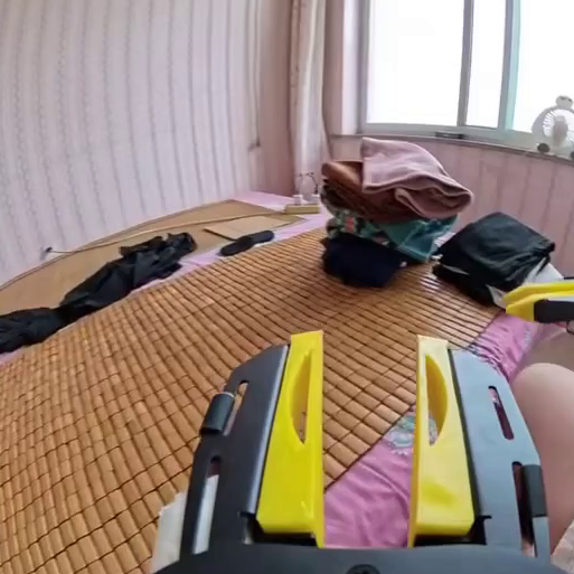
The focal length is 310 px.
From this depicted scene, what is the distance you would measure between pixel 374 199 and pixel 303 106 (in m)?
2.047

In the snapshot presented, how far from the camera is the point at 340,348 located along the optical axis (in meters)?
0.738

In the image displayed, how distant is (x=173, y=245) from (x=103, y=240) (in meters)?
1.034

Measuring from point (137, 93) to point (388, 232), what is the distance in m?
2.201

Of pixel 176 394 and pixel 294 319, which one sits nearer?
pixel 176 394

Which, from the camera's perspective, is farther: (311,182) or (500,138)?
(311,182)

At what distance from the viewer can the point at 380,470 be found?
43.5 centimetres

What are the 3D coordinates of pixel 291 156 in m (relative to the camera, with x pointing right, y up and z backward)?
(-0.006, 1.237, -2.929)

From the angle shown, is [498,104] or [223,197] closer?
[498,104]

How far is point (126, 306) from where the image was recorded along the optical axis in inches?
44.22

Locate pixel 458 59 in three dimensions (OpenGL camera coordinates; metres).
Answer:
(1.002, 1.591, -1.625)

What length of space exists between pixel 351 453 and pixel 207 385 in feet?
1.196

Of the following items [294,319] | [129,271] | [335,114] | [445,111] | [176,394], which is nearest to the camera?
[176,394]

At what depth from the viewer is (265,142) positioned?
276.7 centimetres

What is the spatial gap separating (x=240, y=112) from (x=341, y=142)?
904mm

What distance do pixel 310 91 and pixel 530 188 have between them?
6.190 ft

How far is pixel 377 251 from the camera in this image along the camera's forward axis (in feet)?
3.257

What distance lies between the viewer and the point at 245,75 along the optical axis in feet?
7.965

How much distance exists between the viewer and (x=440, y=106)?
187.3 centimetres

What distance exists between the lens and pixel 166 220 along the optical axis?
7.474 ft

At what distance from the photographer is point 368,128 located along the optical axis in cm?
245.0

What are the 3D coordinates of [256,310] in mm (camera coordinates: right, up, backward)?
(-92, -69, -961)

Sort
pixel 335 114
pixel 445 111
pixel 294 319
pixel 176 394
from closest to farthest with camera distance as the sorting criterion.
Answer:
1. pixel 176 394
2. pixel 294 319
3. pixel 445 111
4. pixel 335 114
